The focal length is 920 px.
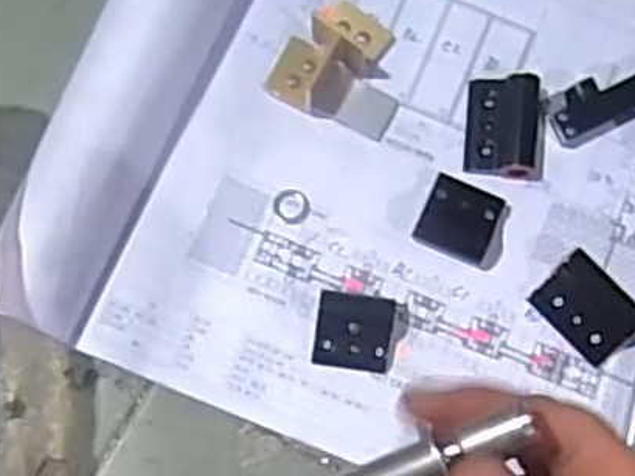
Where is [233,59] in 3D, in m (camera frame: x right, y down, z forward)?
(-0.044, -0.094, 0.509)

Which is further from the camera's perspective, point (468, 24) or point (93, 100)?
point (468, 24)

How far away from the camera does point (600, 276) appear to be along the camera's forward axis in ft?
1.577

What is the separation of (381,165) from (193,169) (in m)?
0.100

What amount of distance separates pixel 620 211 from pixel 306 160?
0.566 feet

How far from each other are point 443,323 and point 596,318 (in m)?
0.081

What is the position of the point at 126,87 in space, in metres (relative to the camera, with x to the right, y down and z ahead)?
(-0.094, -0.073, 0.471)

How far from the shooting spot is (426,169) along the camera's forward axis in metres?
0.504

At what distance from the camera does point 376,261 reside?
0.495 meters

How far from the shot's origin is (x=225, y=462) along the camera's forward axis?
473 millimetres

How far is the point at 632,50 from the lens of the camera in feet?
1.694

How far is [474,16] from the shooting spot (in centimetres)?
52.3

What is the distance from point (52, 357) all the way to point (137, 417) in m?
0.055

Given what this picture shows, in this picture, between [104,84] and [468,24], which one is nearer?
[104,84]

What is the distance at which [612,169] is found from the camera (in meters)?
0.505

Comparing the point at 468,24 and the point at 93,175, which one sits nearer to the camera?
the point at 93,175

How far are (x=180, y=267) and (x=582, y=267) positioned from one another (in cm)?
21.1

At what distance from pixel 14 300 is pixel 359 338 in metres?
0.169

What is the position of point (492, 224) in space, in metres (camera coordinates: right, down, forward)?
(0.093, -0.007, 0.488)

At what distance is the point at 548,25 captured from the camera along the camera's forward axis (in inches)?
20.52

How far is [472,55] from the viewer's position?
519 millimetres
